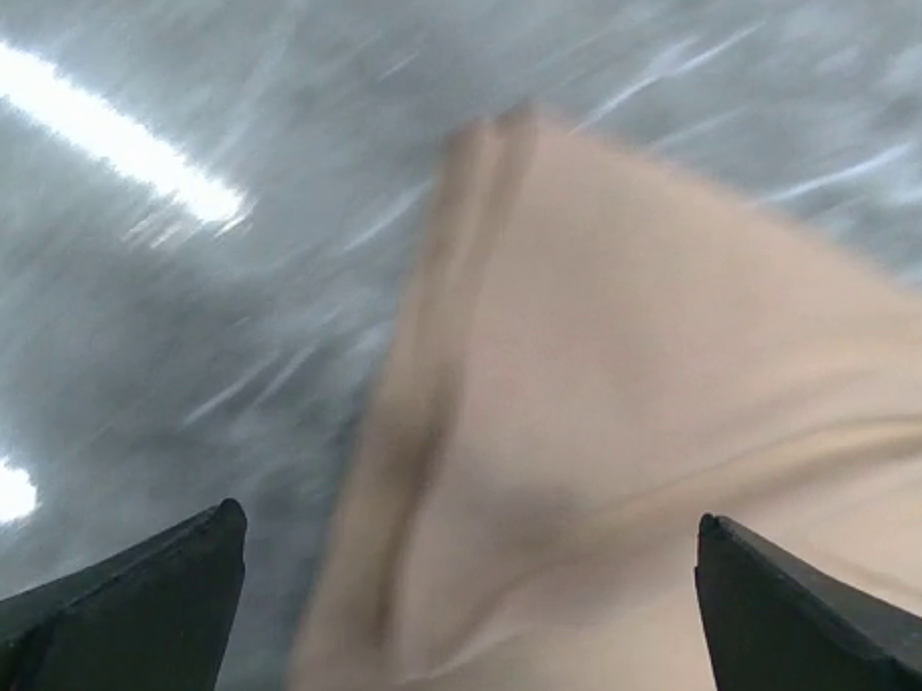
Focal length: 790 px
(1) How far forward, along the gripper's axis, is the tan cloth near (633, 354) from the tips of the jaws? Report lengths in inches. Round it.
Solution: about 3 inches
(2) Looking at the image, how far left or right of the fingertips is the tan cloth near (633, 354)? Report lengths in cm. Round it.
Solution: 4 centimetres to the right
